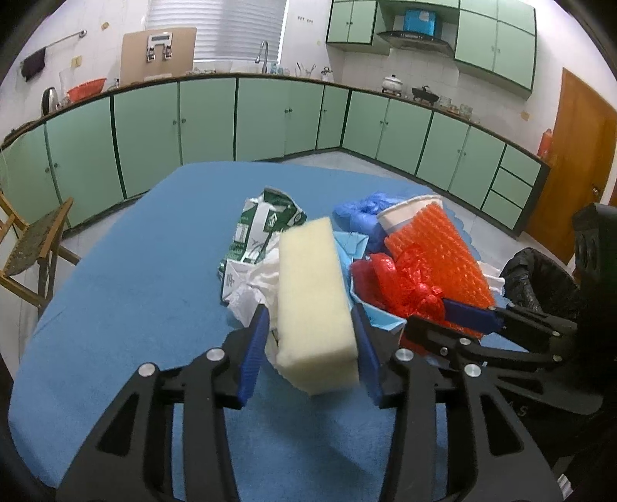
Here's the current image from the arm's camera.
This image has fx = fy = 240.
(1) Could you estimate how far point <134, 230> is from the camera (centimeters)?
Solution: That's 25.7 cm.
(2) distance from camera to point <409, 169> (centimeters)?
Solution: Depth: 215.7 cm.
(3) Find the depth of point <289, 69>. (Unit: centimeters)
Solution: Depth: 202.7 cm.
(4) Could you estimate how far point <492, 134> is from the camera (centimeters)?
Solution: The depth is 140.4 cm.
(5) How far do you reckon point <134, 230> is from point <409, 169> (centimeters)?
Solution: It's about 241.3 cm.
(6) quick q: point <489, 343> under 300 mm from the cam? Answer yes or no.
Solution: yes
